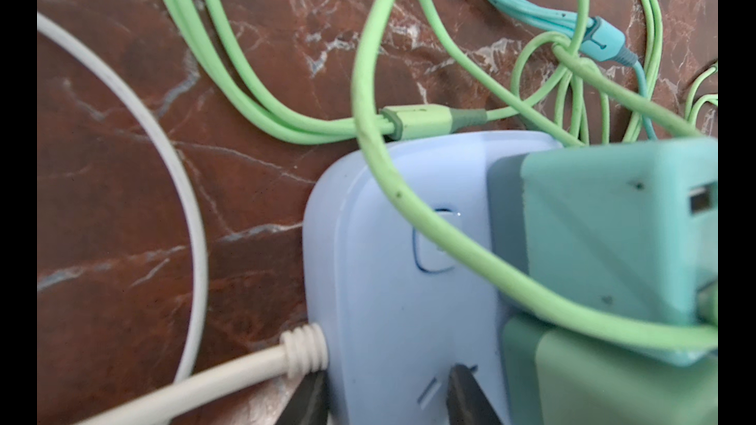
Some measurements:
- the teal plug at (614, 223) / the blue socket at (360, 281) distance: 5.5 cm
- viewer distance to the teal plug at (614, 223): 6.9 cm
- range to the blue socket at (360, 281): 8.4 cm
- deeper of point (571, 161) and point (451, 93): point (451, 93)
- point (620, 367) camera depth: 7.5 cm
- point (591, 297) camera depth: 7.7 cm
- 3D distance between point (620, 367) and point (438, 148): 6.1 cm
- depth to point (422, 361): 9.3 cm
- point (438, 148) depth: 9.1 cm
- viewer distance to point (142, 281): 8.9 cm
